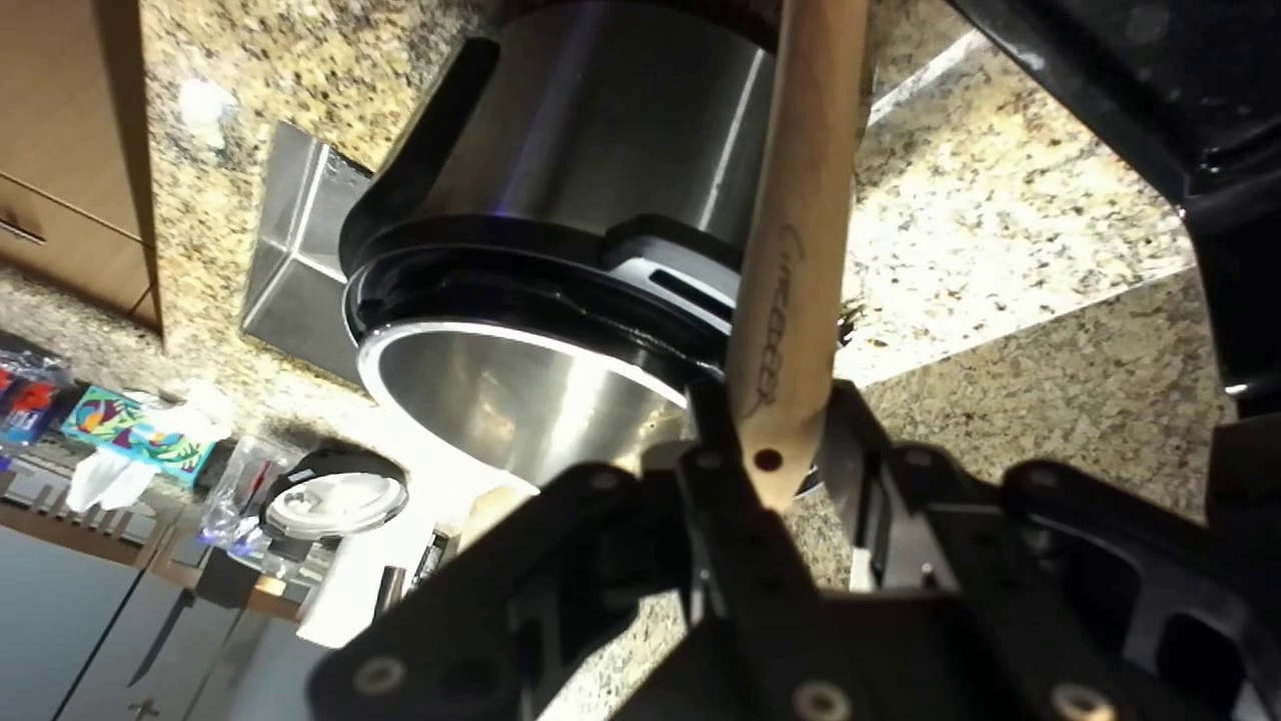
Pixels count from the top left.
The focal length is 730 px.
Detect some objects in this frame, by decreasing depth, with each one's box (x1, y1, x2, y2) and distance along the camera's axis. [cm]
colorful tissue box: [61, 386, 213, 488], 131.8 cm
clear plastic bag: [200, 436, 302, 553], 131.5 cm
pressure cooker lid: [261, 450, 408, 541], 123.3 cm
wooden cabinet: [0, 0, 159, 327], 112.4 cm

